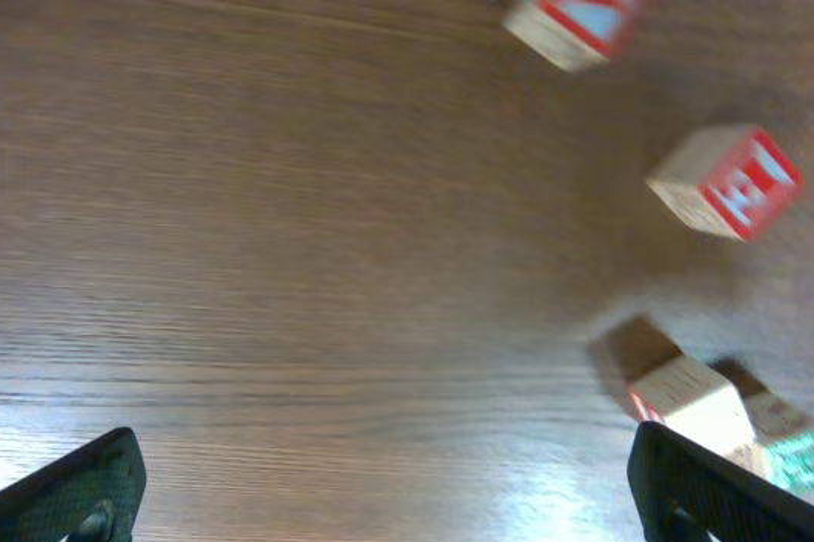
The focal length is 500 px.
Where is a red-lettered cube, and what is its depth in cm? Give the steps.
Pixel: (728, 183)
Edge pixels: (687, 139), (769, 222)
Apparent size = √((769 − 687)² + (222 − 139)²) = 117 px
True size ≈ 4.4 cm
Distance = focal length × true size / apparent size = 500 × 4.4 / 117 = 18.8 cm
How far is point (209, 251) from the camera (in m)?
0.200
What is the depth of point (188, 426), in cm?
21.8
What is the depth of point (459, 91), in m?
0.193
